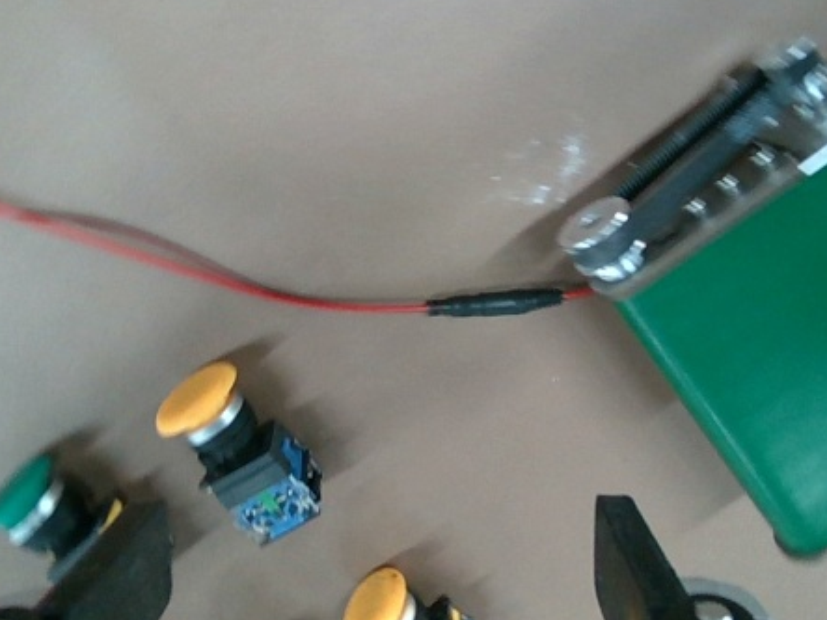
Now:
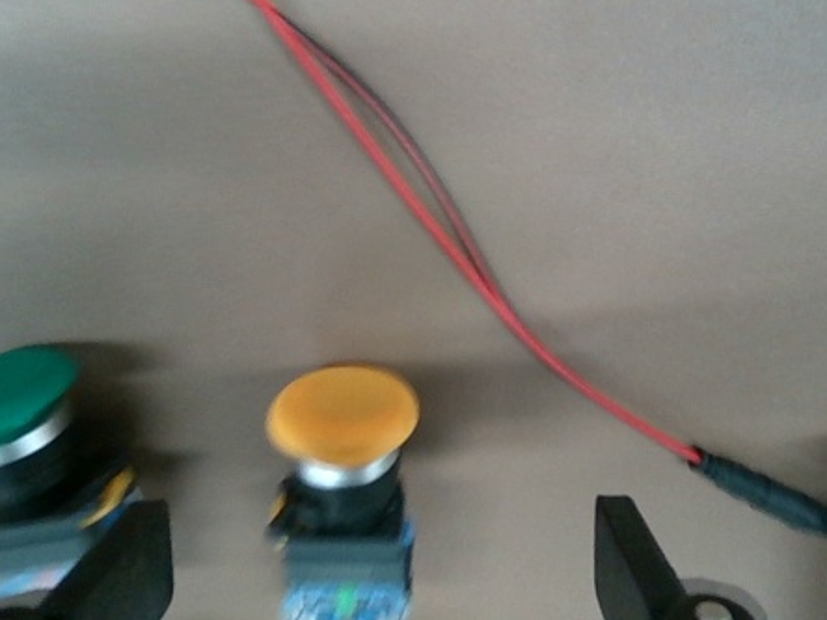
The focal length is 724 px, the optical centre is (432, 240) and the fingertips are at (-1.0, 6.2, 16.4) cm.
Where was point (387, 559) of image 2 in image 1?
[268, 463]
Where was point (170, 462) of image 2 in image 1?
[146, 482]
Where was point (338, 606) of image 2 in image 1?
[266, 505]
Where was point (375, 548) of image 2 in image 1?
[259, 461]
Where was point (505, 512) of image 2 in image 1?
[351, 404]
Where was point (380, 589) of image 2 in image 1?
[281, 483]
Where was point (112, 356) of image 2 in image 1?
[73, 441]
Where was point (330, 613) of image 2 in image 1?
[266, 512]
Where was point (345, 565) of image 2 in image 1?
[249, 480]
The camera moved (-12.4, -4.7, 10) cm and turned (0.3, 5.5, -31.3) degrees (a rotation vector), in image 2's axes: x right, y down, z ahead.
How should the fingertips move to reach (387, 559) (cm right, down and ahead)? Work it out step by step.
In image 1: (268, 463)
Lens distortion: small
Corrected for the turn = (268, 463) rotated by (-0.3, -5.5, 31.3) degrees = (99, 334)
Shift in x = 99 - 387 = -288 px
Pixels from centre = 99 - 432 = -333 px
Depth = (focal length * move right - pixels from centre * move ahead) / shift = (724 * (-12.4) - (-333) * 10) / (-288) = (-8977.6 - (-3330)) / (-288) = -5647.6 / (-288) = 19.6 cm
Right of the camera = (x - centre x) * depth / focal length = (387 - 432) * 19.6 / 724 = -1.2 cm
Down from the camera = (y - centre y) * depth / focal length = (559 - 240) * 19.6 / 724 = 8.6 cm
From the fingertips = (right, down, depth) - fingertips = (-1.2, 8.6, 19.6) - (-1.0, 6.2, 16.4) = (-0.2, 2.4, 3.2) cm
Is that point where the fingertips would close? no
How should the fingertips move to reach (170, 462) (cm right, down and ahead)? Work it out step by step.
In image 1: (146, 482)
Lens distortion: small
Corrected for the turn = (146, 482) rotated by (-0.3, -5.5, 31.3) degrees = (-27, 286)
Shift in x = -27 - 170 = -197 px
Pixels from centre = -27 - 432 = -459 px
Depth = (focal length * move right - pixels from centre * move ahead) / shift = (724 * (-12.4) - (-459) * 10) / (-197) = (-8977.6 - (-4590)) / (-197) = -4387.6 / (-197) = 22.3 cm
Right of the camera = (x - centre x) * depth / focal length = (170 - 432) * 22.3 / 724 = -8.1 cm
Down from the camera = (y - centre y) * depth / focal length = (462 - 240) * 22.3 / 724 = 6.8 cm
From the fingertips = (right, down, depth) - fingertips = (-8.1, 6.8, 22.3) - (-1.0, 6.2, 16.4) = (-7.1, 0.6, 5.9) cm
Is that point where the fingertips would close? no
